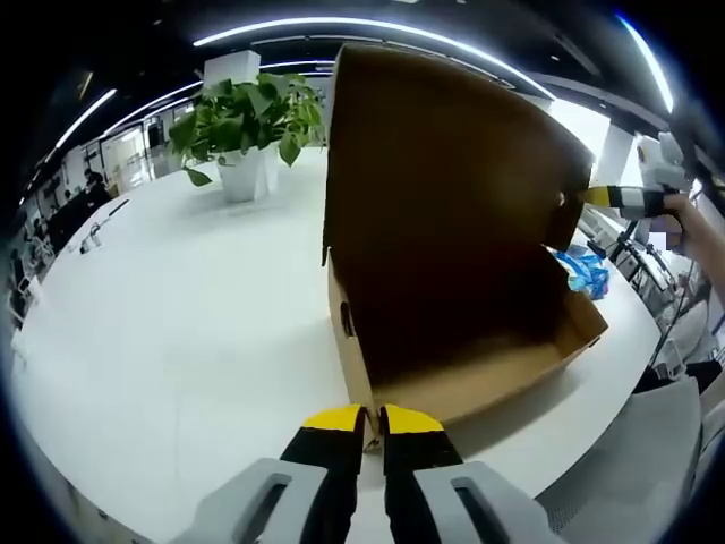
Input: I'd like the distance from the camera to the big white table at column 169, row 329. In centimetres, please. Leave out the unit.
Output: 21.4
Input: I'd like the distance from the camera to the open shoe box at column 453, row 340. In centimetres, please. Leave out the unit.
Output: 25.2
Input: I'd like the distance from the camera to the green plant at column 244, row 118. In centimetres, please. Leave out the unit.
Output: 28.3
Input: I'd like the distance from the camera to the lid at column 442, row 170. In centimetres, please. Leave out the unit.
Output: 17.2
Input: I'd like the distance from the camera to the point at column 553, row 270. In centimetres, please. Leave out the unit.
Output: 25.5
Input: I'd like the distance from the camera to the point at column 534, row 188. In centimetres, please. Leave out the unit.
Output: 20.0
